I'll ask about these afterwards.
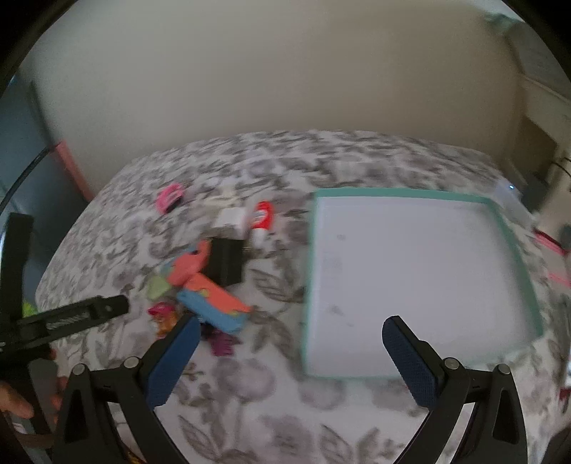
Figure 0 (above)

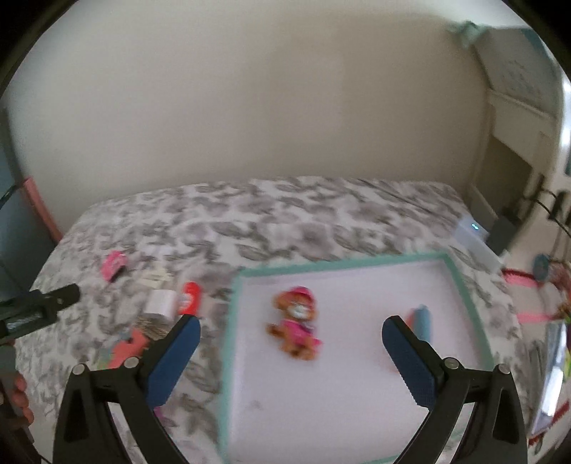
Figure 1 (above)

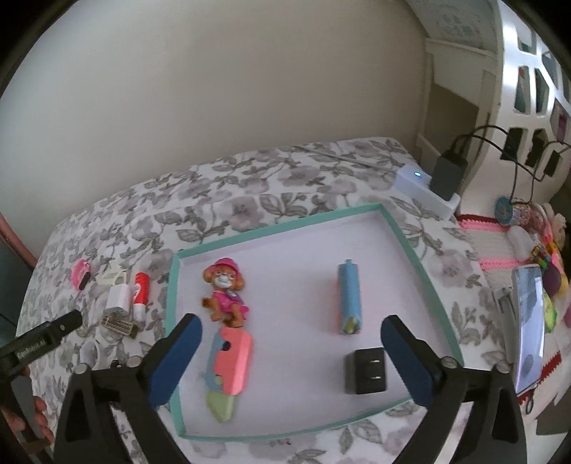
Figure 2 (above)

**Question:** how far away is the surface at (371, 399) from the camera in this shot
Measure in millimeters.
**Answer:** By my estimate, the surface at (371, 399) is 166 millimeters from the camera.

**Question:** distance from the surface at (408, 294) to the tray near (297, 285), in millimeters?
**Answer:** Measured in 3D, the distance from the surface at (408, 294) to the tray near (297, 285) is 131 millimeters.

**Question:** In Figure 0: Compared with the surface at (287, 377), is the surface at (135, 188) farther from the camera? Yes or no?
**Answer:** yes

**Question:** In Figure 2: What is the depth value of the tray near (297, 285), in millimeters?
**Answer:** From where the picture was taken, the tray near (297, 285) is about 252 millimeters away.

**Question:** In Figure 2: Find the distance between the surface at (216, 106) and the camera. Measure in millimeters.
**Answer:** The camera sees the surface at (216, 106) at a depth of 395 millimeters.

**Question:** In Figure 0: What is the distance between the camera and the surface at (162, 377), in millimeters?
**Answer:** Seen from the camera, the surface at (162, 377) lies at a depth of 63 millimeters.

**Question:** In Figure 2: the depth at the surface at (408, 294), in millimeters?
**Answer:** Measured from the camera, the surface at (408, 294) is 224 millimeters away.

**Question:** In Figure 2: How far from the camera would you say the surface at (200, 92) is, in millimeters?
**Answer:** The estimated depth of the surface at (200, 92) from the camera is 362 millimeters.

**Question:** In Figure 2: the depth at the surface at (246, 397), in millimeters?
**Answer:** The estimated depth of the surface at (246, 397) from the camera is 184 millimeters.

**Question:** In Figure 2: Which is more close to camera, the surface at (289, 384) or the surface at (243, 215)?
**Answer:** Of the surface at (289, 384) and the surface at (243, 215), the camera is closer to the surface at (289, 384).

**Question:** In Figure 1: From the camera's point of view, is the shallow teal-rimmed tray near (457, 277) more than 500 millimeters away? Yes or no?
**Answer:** no

